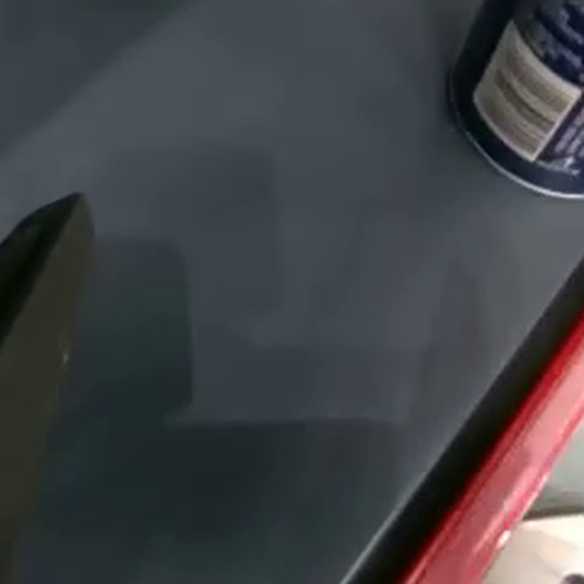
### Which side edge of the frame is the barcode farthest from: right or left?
left

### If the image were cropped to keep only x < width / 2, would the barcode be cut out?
yes

